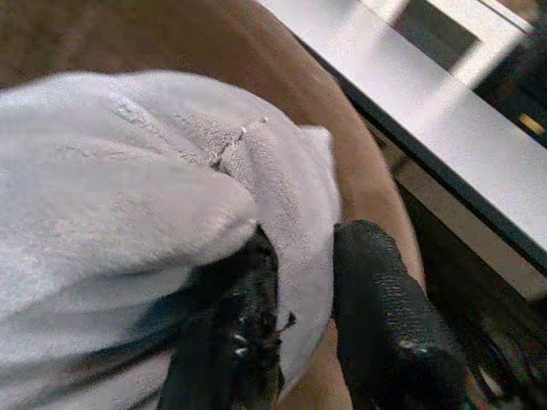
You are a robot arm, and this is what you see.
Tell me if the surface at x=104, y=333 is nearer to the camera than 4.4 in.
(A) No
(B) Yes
(B)
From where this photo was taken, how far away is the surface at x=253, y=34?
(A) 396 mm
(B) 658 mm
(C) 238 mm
(A)
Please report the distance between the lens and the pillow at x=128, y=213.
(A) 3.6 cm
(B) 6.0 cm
(B)
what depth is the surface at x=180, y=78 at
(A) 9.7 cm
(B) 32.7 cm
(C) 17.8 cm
(A)
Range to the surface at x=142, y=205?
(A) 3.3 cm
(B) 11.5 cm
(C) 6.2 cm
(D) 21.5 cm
(C)
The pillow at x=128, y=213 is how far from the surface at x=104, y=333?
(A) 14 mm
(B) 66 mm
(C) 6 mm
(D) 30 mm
(D)
